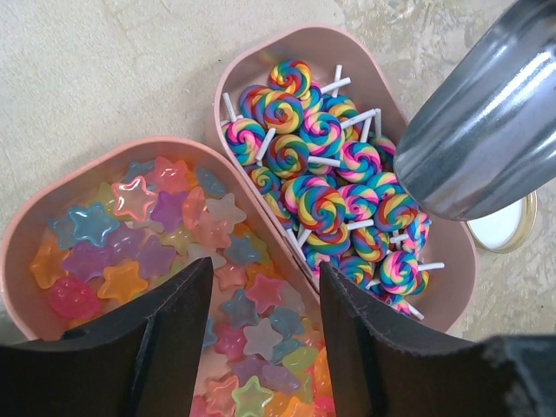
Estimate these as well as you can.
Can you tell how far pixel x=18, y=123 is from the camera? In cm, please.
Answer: 16.0
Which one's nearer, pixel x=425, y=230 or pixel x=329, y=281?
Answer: pixel x=329, y=281
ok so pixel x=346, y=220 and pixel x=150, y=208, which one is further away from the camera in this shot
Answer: pixel x=346, y=220
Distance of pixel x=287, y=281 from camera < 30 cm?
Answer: Yes
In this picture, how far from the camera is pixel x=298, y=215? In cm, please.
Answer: 17.4
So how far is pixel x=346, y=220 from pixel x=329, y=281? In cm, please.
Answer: 8.4
